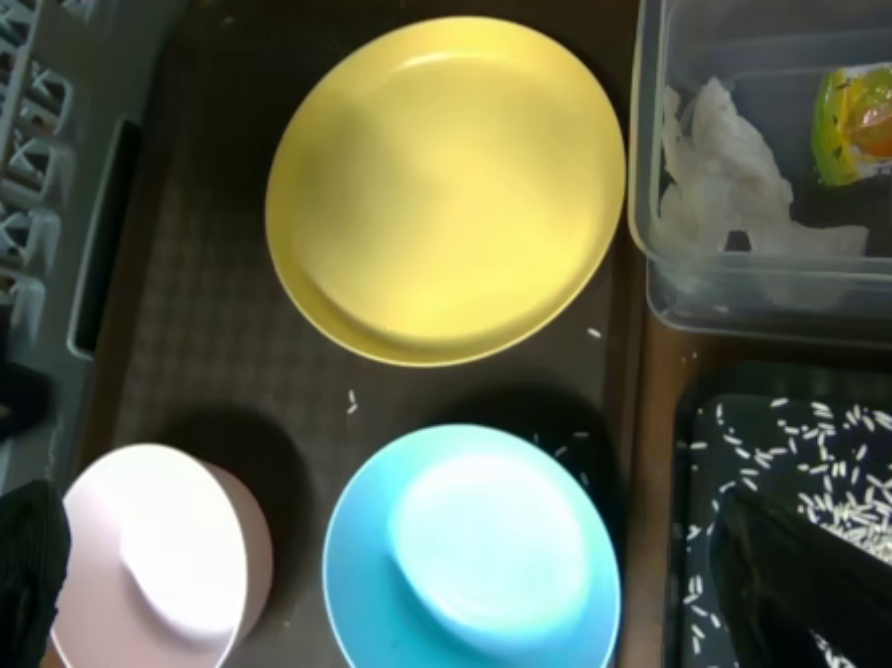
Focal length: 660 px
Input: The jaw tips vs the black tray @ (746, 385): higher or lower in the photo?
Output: Lower
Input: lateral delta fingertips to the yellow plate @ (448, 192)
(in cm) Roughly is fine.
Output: Right 3 cm
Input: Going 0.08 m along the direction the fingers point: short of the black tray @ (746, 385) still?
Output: Yes
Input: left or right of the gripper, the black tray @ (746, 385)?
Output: Right
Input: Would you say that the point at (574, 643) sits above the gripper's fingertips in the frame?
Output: No
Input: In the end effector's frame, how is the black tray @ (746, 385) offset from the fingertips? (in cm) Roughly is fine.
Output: Right 15 cm, down 8 cm, forward 17 cm
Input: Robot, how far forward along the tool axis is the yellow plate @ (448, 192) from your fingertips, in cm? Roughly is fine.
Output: 27 cm
